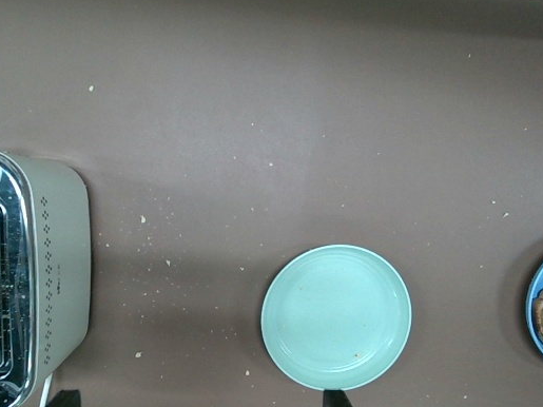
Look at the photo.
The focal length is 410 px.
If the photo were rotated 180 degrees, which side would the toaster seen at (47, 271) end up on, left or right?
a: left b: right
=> b: right
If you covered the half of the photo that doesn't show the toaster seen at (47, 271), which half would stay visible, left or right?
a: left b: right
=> a: left
